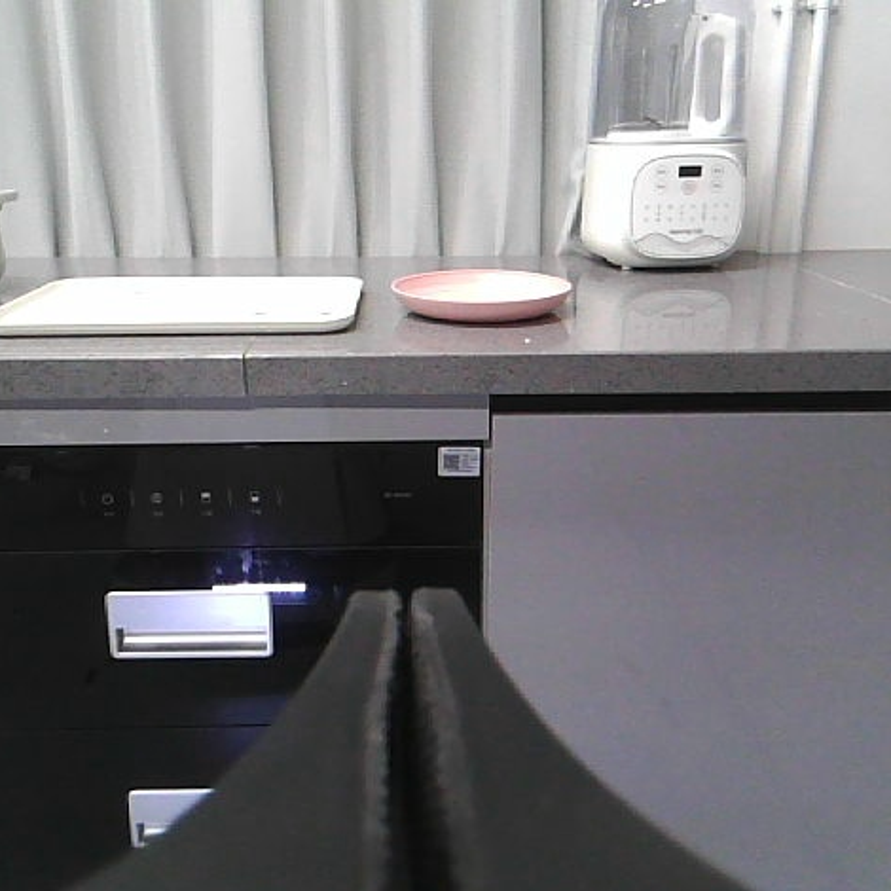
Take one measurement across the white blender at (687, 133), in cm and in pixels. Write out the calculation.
Actual size ≈ 21.2 cm
Edge pixels: (594, 130), (742, 135)
Size in the image = √((742 − 594)² + (135 − 130)²) = 148 px
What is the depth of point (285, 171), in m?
1.432
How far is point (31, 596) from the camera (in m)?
0.946
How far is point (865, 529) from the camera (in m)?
0.914
